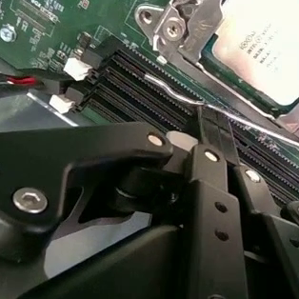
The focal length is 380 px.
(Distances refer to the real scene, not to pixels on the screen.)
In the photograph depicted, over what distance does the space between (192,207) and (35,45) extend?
12.4cm

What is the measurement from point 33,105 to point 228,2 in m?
0.10

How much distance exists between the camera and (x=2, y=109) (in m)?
0.17

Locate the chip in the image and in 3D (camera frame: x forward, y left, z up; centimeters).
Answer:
(298,18), at (12.6, -5.1, 4.5)

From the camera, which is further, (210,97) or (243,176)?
(210,97)

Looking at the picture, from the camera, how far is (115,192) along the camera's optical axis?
111 millimetres

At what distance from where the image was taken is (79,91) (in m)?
0.16

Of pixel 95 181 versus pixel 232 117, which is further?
pixel 232 117

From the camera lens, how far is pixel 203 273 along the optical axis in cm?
7.1

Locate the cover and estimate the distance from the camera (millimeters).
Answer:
[189,4], 139 millimeters

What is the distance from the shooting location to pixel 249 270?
8.7 cm

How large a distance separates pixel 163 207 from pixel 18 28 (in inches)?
4.62

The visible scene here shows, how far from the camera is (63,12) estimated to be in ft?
0.54

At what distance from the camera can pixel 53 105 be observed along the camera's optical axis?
0.17 meters

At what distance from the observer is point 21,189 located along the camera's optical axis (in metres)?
0.08

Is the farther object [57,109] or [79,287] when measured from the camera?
[57,109]

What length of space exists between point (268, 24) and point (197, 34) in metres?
0.03

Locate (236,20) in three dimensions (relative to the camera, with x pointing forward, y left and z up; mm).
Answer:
(134, -31, 46)

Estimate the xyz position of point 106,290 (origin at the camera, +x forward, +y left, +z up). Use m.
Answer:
(0.068, 0.008, -0.025)
